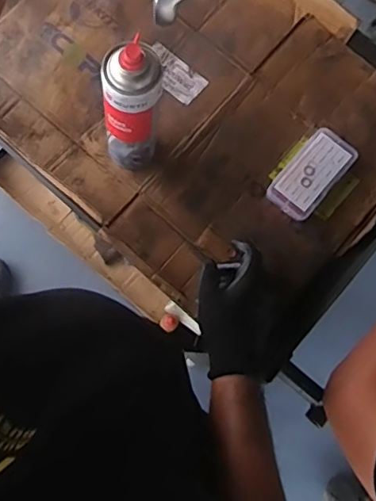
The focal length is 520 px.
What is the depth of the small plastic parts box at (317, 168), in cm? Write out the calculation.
Edges: (342, 139), (282, 211)
Actual size ~ 12.9 cm
Apparent size = sqrt((342 - 282)**2 + (211 - 139)**2) = 94 px
Depth = focal length * actual size / apparent size = 520 * 12.9 / 94 = 71.4 cm
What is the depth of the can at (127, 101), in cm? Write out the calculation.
Edges: (137, 33), (136, 169)
Actual size ~ 16.1 cm
Apparent size = sqrt((137 - 136)**2 + (169 - 33)**2) = 136 px
Depth = focal length * actual size / apparent size = 520 * 16.1 / 136 = 61.6 cm
